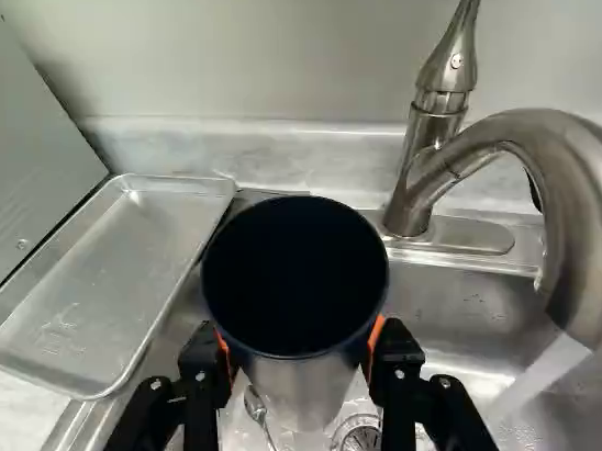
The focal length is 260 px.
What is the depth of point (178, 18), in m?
0.31
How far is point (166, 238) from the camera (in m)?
0.39
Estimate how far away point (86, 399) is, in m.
0.23
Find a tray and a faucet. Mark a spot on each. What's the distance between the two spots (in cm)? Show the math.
Tray: pixel (69, 326), depth: about 30.7 cm
Faucet: pixel (584, 170), depth: about 9.8 cm
Offset across the image: about 39.6 cm
Depth offset = 30.7 - 9.8 = 20.9 cm
Total distance = sqrt(offset across the image^2 + depth offset^2) = sqrt(39.6^2 + 20.9^2) = 44.8 cm
